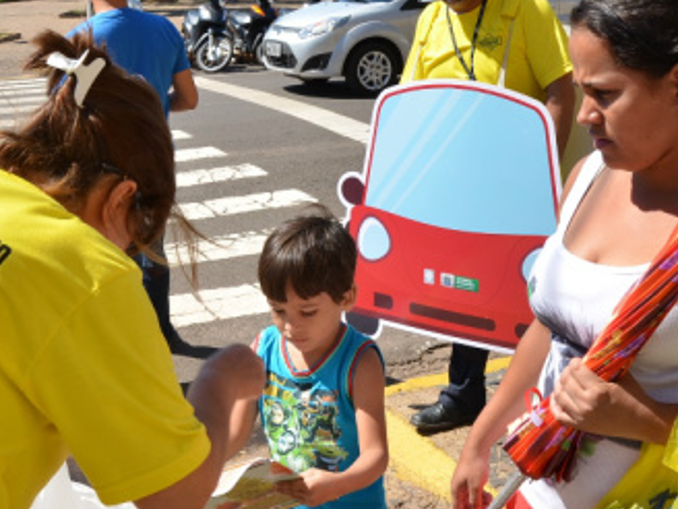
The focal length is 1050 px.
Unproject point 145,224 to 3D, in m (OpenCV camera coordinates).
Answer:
(-0.30, -0.05, 1.64)

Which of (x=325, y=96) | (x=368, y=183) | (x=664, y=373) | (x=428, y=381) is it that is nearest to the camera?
(x=664, y=373)

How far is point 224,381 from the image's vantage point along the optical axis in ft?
5.86

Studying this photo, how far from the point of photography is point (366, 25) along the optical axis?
12821 millimetres

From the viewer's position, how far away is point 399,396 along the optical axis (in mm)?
4858

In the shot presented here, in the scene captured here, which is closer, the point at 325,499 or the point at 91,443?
the point at 91,443

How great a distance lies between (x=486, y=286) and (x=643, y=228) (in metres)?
1.80

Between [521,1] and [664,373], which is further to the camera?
[521,1]

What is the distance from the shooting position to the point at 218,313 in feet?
20.2

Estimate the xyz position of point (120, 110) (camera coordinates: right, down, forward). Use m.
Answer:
(-0.33, -0.22, 1.59)

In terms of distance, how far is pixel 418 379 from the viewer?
5.07m

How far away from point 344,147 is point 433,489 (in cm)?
654

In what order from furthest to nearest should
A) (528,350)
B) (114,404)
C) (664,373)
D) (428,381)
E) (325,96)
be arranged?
1. (325,96)
2. (428,381)
3. (528,350)
4. (664,373)
5. (114,404)

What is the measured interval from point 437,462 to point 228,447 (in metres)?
2.43

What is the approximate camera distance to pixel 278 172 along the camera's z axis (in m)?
9.28

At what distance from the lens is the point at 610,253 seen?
6.34 ft

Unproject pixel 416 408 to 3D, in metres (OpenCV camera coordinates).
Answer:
(0.35, 0.69, 4.67)

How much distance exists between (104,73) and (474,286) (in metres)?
2.31

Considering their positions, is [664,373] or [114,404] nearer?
[114,404]

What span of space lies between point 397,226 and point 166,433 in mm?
2559

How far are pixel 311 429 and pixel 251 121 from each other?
930 centimetres

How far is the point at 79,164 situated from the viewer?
1566 millimetres

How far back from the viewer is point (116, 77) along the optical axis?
1628 mm
